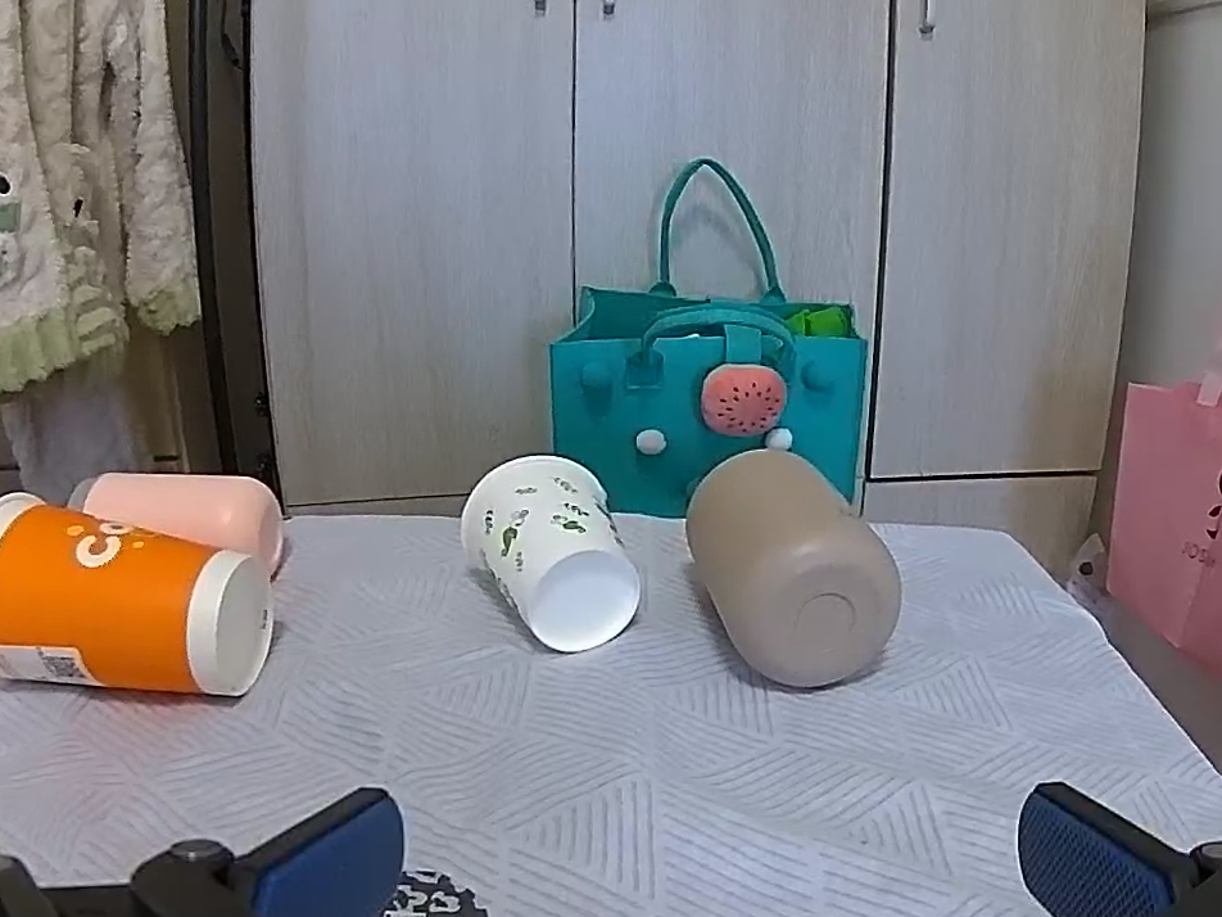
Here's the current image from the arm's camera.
Prompt: If you counted objects on each side of the photo's vertical midline, which side's count, right or left, would leave out the orange paper cup located at 105,611?
Options: right | left
Response: right

Prompt: With the gripper at the image centre, which of its sides is more likely to bump the taupe cup located at 799,586, left or right?
Options: right | left
Response: right

Prompt: Suppose the taupe cup located at 799,586 and the orange paper cup located at 105,611 switched positions. On which side of the orange paper cup located at 105,611 would the taupe cup located at 799,586 then be, right or left?
Options: left | right
Response: left

